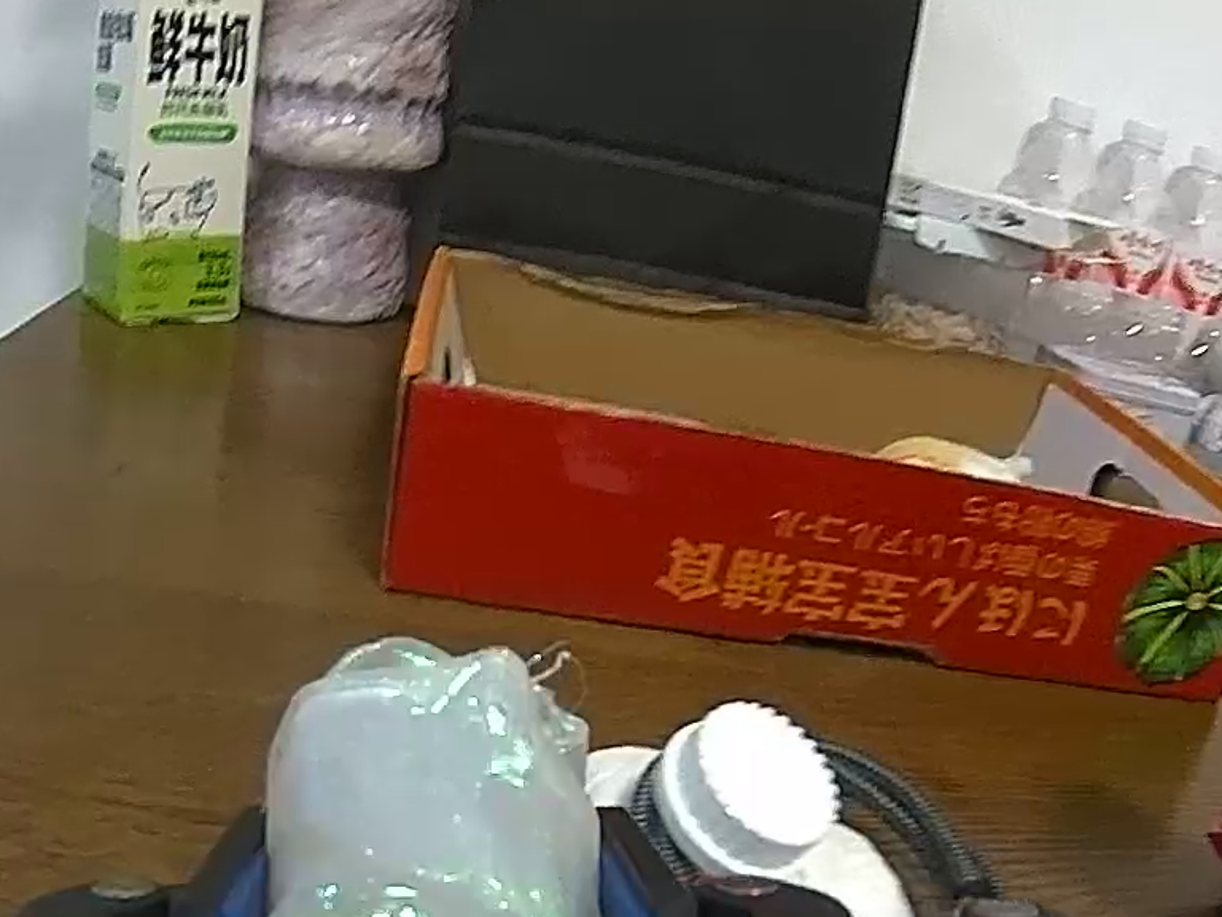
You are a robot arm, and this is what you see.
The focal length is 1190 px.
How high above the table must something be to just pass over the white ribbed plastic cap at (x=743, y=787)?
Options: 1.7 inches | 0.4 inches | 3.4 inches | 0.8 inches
1.7 inches
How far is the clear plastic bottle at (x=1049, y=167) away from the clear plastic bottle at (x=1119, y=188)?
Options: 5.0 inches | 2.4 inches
2.4 inches
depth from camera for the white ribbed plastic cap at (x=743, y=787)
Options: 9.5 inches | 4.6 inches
9.5 inches
